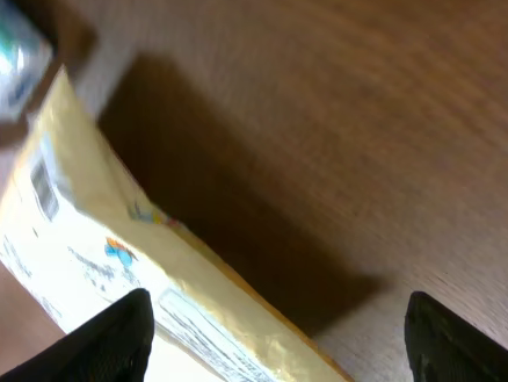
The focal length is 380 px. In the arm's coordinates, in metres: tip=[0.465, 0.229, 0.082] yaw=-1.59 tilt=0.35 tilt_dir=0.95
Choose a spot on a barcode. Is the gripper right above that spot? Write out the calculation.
Barcode: at (40, 177)
Going straight down, the gripper lands at: (332, 205)
Error right in the image ≈ -0.117 m
Error up in the image ≈ 0.016 m
Image right, in the arm's axes = (cos(yaw), sin(yaw)) = (cos(-1.59), sin(-1.59)) = (-0.019, -1.000)
Image up, in the arm's axes = (-sin(yaw), cos(yaw)) = (1.000, -0.019)
Move = error right × image right + error up × image up = -0.117 × (-0.019, -1.000) + 0.016 × (1.000, -0.019) = (0.018, 0.117) m
Target = tip + move = (0.465, 0.229) + (0.018, 0.117) = (0.483, 0.346) m
Length of the move = √(0.018² + 0.117²) = 0.118 m
Lined up (within 0.02 m)? 0.118 ≥ 0.02, so no
